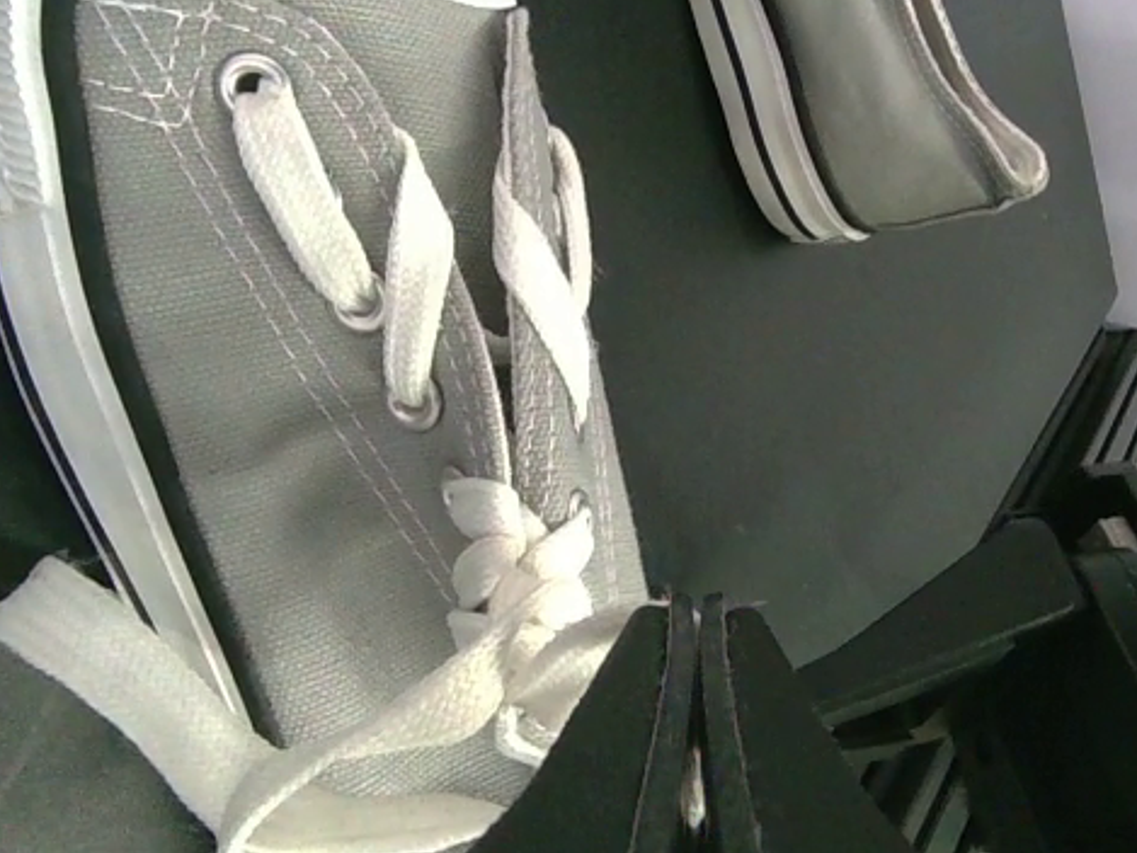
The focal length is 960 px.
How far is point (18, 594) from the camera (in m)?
0.127
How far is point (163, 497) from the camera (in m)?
0.127
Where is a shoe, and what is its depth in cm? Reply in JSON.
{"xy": [263, 168], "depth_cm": 13.0}
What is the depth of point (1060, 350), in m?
0.523
